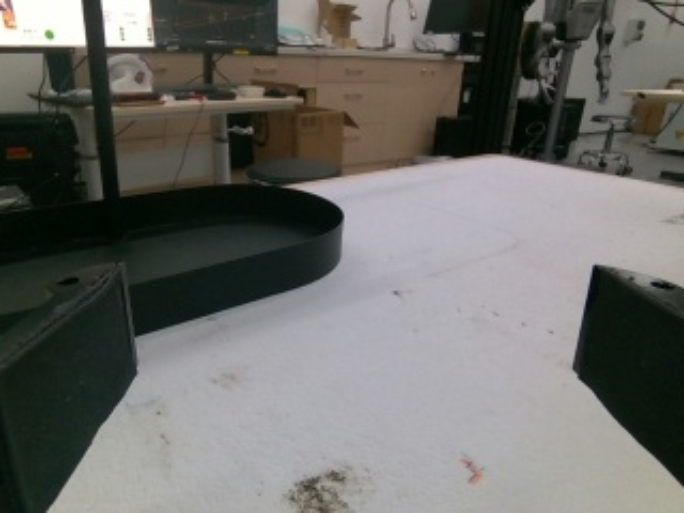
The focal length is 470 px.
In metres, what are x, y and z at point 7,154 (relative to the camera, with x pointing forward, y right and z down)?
(2.229, -1.705, -0.518)

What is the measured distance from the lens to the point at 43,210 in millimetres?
323

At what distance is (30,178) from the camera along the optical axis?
2.311 meters

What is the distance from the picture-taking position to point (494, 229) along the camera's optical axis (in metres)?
0.422

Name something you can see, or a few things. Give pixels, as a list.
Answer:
- oval tray (208,257)

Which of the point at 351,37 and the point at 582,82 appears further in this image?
the point at 582,82

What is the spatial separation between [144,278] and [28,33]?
1.529 metres

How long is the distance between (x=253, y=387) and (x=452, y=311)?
13.2cm

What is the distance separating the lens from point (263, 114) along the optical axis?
246.6cm

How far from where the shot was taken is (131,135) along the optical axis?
5.966ft

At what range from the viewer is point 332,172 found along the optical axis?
4.762 feet

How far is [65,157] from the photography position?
235.3 centimetres

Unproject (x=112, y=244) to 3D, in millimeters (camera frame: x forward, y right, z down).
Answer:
(344, -177, -9)

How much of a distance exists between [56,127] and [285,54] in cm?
129.1

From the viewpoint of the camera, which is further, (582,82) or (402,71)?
(582,82)

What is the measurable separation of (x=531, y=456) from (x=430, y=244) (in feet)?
0.712

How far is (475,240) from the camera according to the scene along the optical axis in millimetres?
393

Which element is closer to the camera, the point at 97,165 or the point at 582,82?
the point at 97,165
